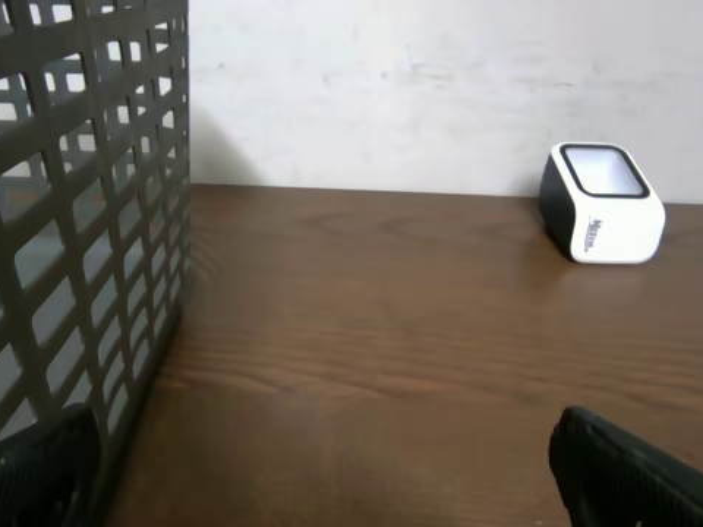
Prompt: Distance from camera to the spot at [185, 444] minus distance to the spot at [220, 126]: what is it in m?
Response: -0.265

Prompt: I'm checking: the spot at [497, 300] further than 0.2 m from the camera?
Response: yes

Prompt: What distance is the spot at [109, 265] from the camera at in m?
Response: 0.202

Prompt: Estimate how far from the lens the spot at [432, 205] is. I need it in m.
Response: 0.586

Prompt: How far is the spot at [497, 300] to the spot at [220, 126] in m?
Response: 0.364

